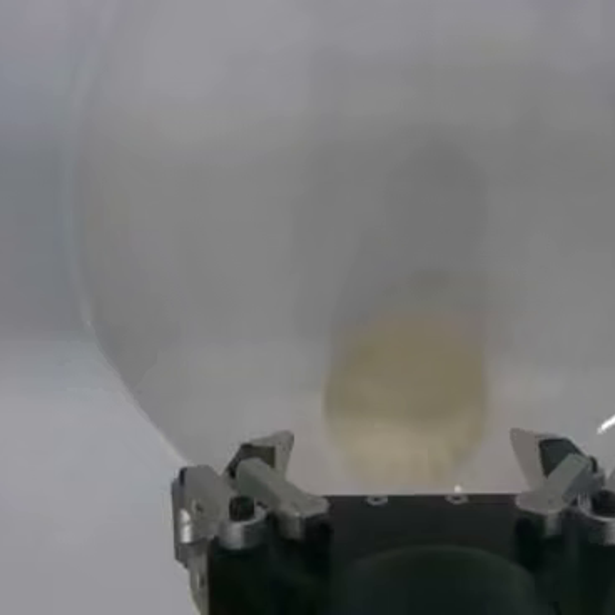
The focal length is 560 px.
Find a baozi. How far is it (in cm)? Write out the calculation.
Position in the image: (406, 383)
Endpoints: (406, 311), (406, 482)
Apparent size = 482 - 311 = 171 px
Physical size ≈ 8.9 cm
Distance from the camera = focal length * physical size / apparent size = 560 * 8.9 / 171 = 29.1 cm
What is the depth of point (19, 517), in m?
0.26
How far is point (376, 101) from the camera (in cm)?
25.9
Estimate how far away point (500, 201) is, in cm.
27.2
